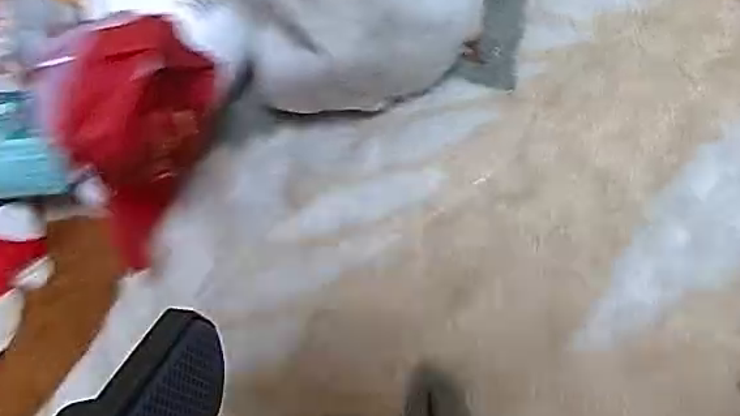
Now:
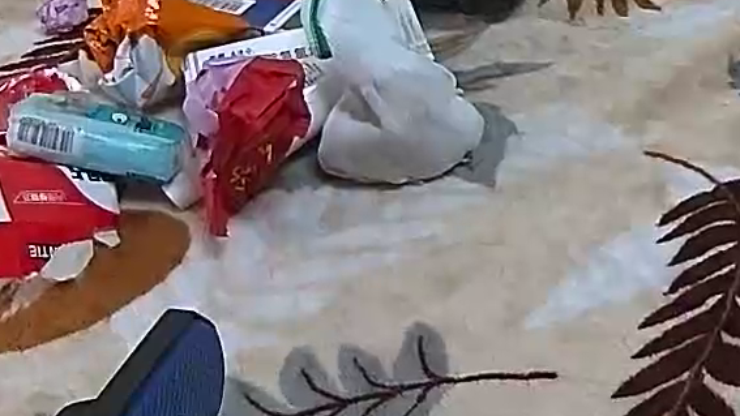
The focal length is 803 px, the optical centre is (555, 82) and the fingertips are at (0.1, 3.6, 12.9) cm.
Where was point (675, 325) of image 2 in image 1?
out of view
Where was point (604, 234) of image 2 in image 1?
[682, 153]
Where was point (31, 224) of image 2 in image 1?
out of view
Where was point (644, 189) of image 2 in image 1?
[732, 60]
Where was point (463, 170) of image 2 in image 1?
[469, 66]
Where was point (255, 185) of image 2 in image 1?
[185, 159]
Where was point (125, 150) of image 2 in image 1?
[5, 167]
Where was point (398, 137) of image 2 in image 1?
[350, 62]
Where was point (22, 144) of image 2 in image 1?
out of view
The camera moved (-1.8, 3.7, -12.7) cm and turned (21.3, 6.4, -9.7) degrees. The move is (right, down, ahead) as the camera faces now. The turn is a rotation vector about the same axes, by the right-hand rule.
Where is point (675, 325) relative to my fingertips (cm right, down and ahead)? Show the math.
Same point in image 1: out of view, so can't triangulate
Estimated depth ~ 27.2 cm
Right of the camera ~ 4.2 cm
Down from the camera ~ 8.6 cm
From the fingertips = (right, down, depth) - fingertips = (4.2, 8.6, 27.2) - (0.1, 3.6, 12.9) = (4.1, 5.0, 14.3) cm
Between the fingers? no
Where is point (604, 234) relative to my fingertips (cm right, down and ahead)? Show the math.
Same point in image 1: (682, 153)
Lens distortion: small
Corrected for the turn = (682, 153) rotated by (-21.3, -6.4, 9.7) degrees = (558, 492)
Disparity in y = 492 - 234 = 258 px
Pixels from centre = 492 - 82 = 410 px
Depth = (focal length * move down - pixels from centre * move ahead) / disparity = (803 * 3.7 - 410 * (-12.7)) / 258 = (2971.1 - (-5207)) / 258 = 8178.1 / 258 = 31.7 cm
Right of the camera = (x - centre x) * depth / focal length = (604 - 555) * 31.7 / 803 = 1.9 cm
Down from the camera = (y - centre y) * depth / focal length = (234 - 82) * 31.7 / 803 = 6.0 cm
From the fingertips = (right, down, depth) - fingertips = (1.9, 6.0, 31.7) - (0.1, 3.6, 12.9) = (1.8, 2.4, 18.8) cm
Between the fingers? no
